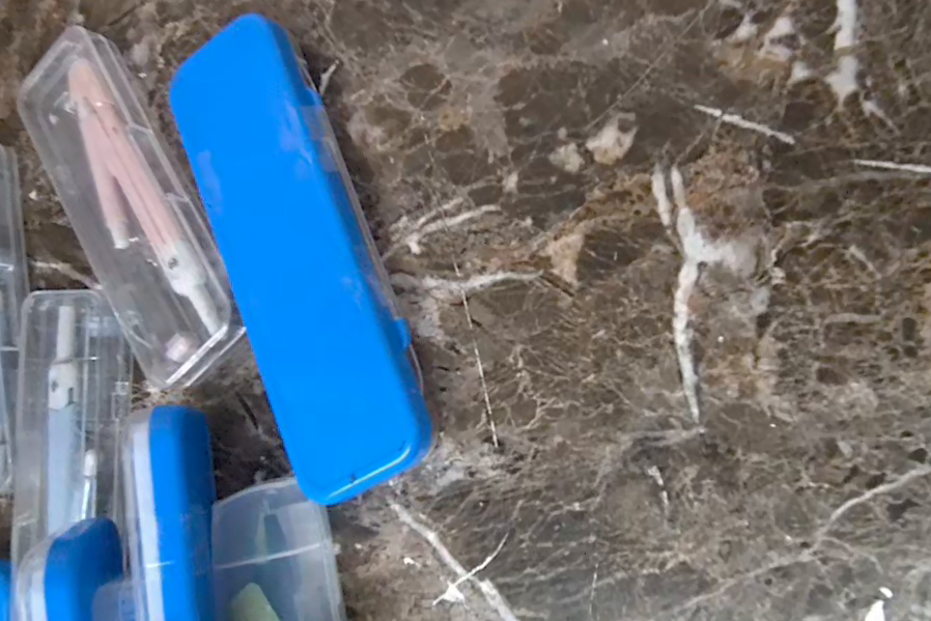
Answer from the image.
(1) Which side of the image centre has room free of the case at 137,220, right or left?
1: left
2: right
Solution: 2
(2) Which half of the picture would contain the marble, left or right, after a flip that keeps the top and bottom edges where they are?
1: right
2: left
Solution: 2
